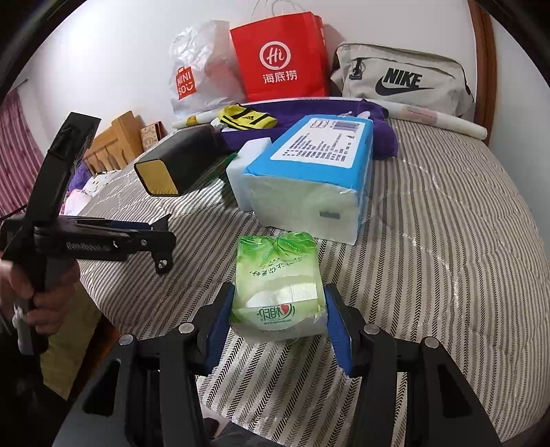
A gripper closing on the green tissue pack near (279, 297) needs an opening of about 1.9 in.
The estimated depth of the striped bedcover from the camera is 5.5 in.
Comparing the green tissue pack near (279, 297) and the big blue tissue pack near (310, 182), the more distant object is the big blue tissue pack.
